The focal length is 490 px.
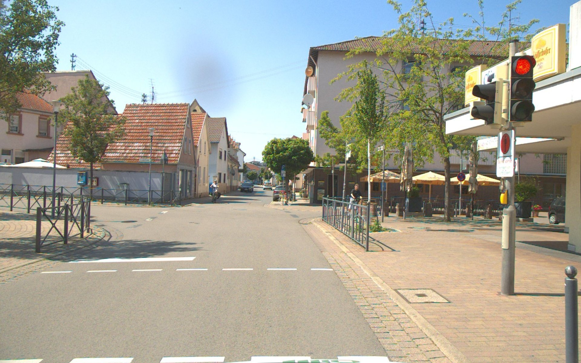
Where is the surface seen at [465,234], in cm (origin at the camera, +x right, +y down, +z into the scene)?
(480, 150, 1380)

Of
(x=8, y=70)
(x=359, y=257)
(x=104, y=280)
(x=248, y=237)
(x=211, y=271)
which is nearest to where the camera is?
(x=104, y=280)

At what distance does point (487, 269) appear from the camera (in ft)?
26.9

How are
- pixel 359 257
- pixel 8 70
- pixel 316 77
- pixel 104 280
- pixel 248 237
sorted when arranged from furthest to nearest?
pixel 316 77 → pixel 248 237 → pixel 8 70 → pixel 359 257 → pixel 104 280

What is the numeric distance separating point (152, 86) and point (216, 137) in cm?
1596

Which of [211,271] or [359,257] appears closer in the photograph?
[211,271]

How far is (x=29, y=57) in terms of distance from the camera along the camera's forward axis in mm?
12273

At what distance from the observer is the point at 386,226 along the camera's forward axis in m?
16.4

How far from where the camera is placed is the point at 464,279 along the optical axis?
7.37 m

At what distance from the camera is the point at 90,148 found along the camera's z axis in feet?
107

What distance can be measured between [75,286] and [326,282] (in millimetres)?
3652

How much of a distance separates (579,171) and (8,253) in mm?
12278

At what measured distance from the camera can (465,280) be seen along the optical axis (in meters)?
7.32

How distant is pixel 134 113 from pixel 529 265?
3786cm

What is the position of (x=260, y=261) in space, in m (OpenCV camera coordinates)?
(-0.66, 1.48, 9.18)

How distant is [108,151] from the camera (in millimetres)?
33843

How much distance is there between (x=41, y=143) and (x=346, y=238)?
4198 cm

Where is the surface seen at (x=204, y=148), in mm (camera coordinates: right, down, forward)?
(-8960, -2772, 48111)

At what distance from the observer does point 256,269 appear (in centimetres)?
827

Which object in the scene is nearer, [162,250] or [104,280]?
[104,280]

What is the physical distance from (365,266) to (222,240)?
18.1 feet

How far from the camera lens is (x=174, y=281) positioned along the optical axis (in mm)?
7315

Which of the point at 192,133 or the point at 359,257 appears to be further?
the point at 192,133
